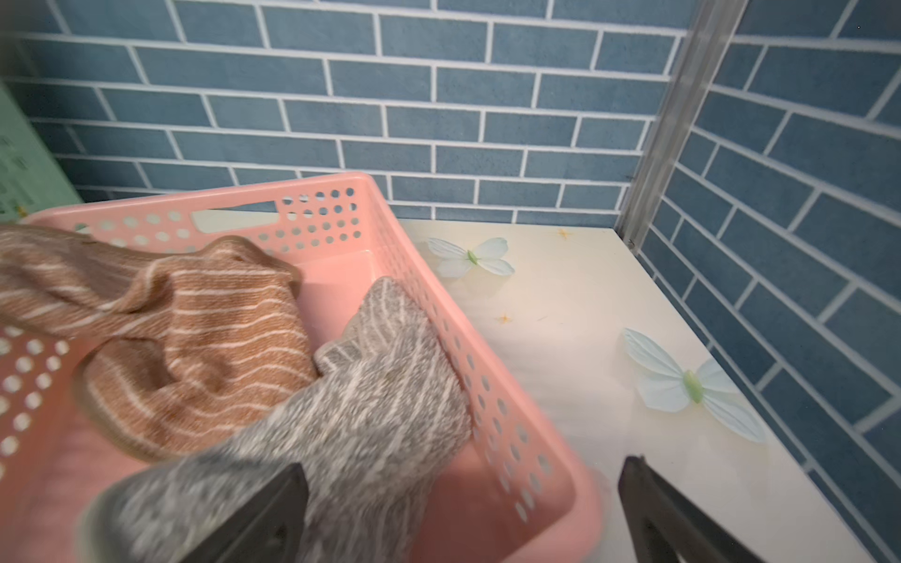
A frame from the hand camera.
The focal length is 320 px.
[INFO] pre-approach end effector alignment for the pink plastic basket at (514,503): 1.2in right and 3.1in down
[INFO] the brown striped cloth at (202,356) left or right of hand: Left
[INFO] jaw tip to the grey cloth at (373,429) distance: 2.5in
